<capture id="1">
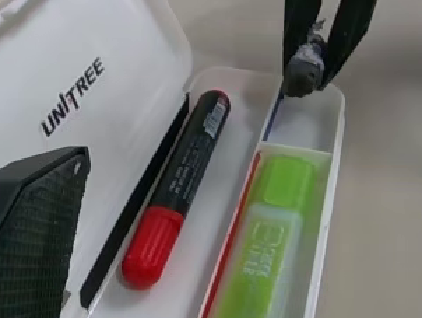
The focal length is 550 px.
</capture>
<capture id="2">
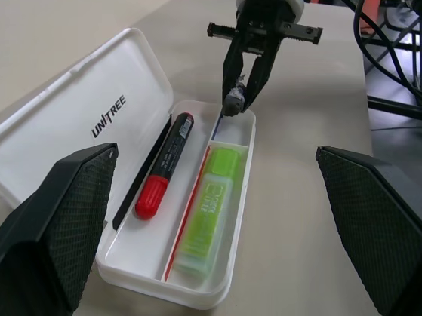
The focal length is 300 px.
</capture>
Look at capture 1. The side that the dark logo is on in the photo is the left.
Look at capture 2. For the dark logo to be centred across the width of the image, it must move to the right.
